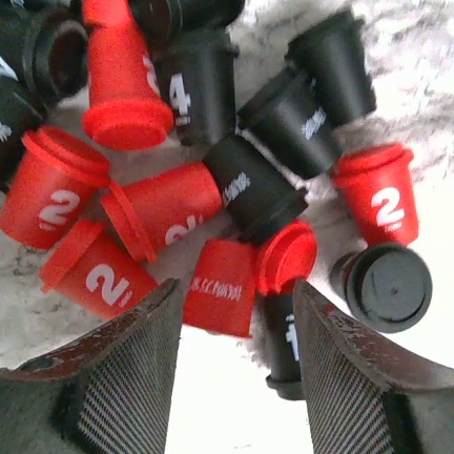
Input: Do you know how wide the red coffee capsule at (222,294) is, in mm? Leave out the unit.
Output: 26
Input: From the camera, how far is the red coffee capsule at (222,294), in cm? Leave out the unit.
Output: 16.1
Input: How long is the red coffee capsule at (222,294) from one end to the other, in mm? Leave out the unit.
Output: 36
